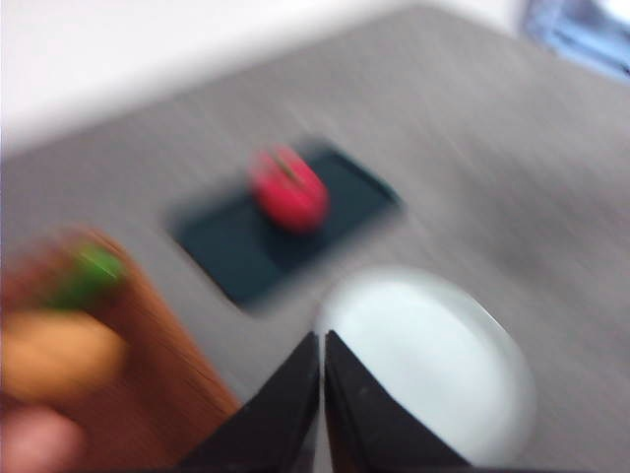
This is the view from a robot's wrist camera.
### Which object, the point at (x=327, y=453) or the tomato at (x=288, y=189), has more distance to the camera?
The tomato at (x=288, y=189)

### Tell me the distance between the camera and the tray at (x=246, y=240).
About 539 mm

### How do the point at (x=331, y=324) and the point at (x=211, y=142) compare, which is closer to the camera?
The point at (x=331, y=324)

